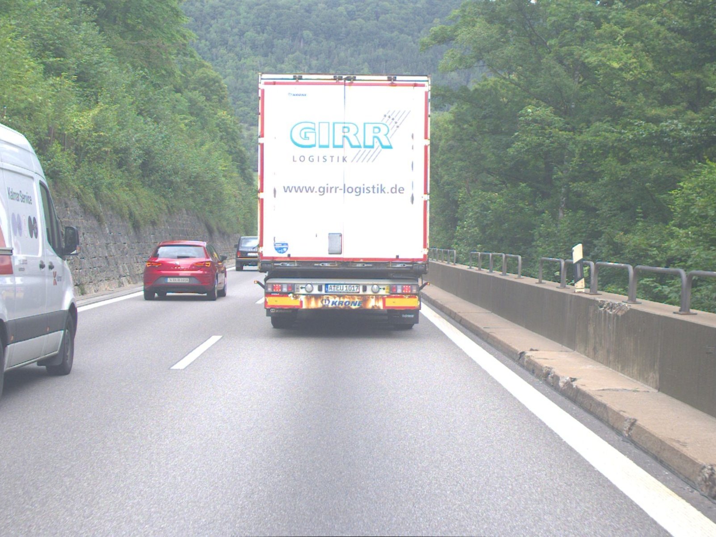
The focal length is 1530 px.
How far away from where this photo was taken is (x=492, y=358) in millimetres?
19564

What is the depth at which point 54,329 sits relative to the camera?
14821 mm

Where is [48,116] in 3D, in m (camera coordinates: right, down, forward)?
(-7.24, -3.54, 35.86)

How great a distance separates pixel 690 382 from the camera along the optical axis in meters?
13.2

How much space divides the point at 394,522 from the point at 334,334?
15695 millimetres

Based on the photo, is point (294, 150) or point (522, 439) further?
point (294, 150)

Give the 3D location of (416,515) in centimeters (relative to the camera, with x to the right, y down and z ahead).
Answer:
(33, 136, 850)

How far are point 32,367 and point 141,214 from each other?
117 feet

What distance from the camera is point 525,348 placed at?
72.5 ft

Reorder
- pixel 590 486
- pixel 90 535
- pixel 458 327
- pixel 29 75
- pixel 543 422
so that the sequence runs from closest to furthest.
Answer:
pixel 90 535 < pixel 590 486 < pixel 543 422 < pixel 458 327 < pixel 29 75

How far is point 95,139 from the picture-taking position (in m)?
44.0

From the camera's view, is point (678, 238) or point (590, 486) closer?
point (590, 486)

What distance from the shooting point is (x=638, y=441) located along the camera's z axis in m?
11.6

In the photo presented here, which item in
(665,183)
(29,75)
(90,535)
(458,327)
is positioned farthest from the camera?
(665,183)

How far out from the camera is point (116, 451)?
35.7ft

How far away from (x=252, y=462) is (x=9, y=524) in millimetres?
2642

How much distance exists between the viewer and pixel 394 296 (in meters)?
22.4

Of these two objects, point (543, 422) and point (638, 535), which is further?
point (543, 422)

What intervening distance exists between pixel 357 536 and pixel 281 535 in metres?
0.39

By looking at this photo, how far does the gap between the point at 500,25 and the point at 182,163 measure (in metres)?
13.9

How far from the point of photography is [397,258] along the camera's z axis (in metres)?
22.1

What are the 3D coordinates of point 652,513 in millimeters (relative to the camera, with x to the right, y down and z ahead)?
(1658, 1365, 8632)

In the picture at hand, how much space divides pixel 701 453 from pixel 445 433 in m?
2.64
